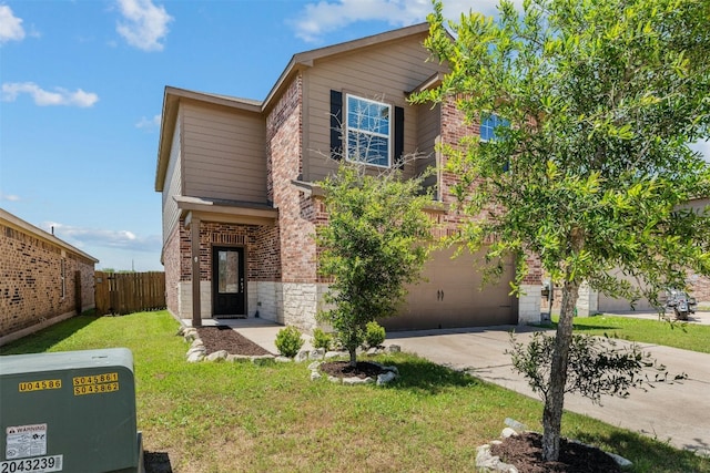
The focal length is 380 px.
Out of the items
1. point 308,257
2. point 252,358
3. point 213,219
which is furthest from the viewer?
point 213,219

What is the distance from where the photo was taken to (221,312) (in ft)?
42.6

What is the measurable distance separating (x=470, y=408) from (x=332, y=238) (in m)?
3.03

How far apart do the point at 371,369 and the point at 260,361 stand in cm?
199

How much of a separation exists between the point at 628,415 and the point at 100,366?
18.7 feet

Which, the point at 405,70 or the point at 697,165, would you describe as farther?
the point at 405,70

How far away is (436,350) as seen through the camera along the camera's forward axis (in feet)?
26.3

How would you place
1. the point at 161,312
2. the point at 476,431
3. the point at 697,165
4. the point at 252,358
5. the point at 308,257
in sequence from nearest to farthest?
the point at 697,165 < the point at 476,431 < the point at 252,358 < the point at 308,257 < the point at 161,312

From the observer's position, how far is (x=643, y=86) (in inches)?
111

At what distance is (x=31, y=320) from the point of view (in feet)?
35.8

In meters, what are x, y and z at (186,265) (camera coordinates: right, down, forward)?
(-5.38, 0.92, 12.25)

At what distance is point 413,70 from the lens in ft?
39.1

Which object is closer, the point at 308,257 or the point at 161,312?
the point at 308,257

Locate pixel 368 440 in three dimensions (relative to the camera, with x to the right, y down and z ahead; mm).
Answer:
(140, 2059, 3861)

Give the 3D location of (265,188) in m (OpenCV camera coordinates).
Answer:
(-3.05, -1.63, 13.07)

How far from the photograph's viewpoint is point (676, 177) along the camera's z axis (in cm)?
260

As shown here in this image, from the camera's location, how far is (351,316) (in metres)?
6.05

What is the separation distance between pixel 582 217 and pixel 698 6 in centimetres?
175

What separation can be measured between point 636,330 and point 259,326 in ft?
35.9

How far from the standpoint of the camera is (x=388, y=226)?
6137 millimetres

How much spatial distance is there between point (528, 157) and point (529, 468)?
2.58 m

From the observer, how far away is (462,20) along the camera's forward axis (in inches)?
118

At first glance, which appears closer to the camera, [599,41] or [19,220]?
[599,41]
